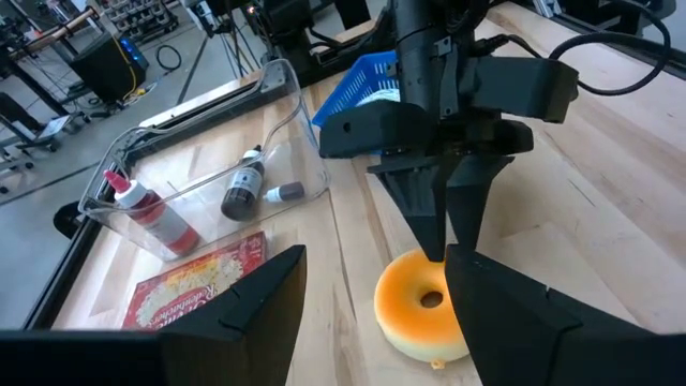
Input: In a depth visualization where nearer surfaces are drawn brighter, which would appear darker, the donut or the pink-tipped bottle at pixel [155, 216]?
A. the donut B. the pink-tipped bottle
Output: B
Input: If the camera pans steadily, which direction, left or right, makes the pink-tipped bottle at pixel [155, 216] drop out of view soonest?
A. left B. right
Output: B
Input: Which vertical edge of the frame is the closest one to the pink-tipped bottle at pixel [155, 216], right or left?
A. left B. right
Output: A
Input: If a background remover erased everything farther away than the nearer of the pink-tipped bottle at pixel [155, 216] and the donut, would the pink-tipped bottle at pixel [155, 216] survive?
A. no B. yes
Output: A
